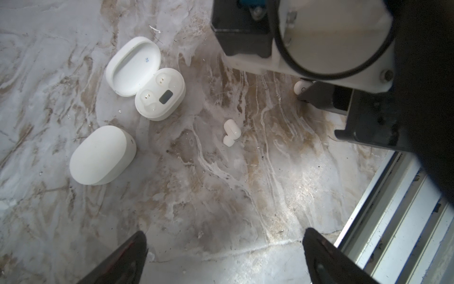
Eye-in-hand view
(1) Depth reading at the open charging case at (159, 94)? Report lengths in mm.
Solution: about 171mm
(2) What's the along-axis gap between the gripper tips and the metal rail? Report lengths in mm.
Solution: about 53mm
(3) Would you say the closed white case at (102, 155) is less than 300mm from the gripper's fingertips? Return a boolean.
Solution: true
(4) vertical distance from gripper axis to the open charging case at (159, 94) (tool frame)? Report lengths in mm.
Solution: up: 60mm
(5) Tell me whether the open charging case at (159, 94) sits left of the fingers. Return a boolean.
Solution: true
(6) In this wrist-cam shot, is the metal rail on the left or the right side of the fingers?
Solution: right
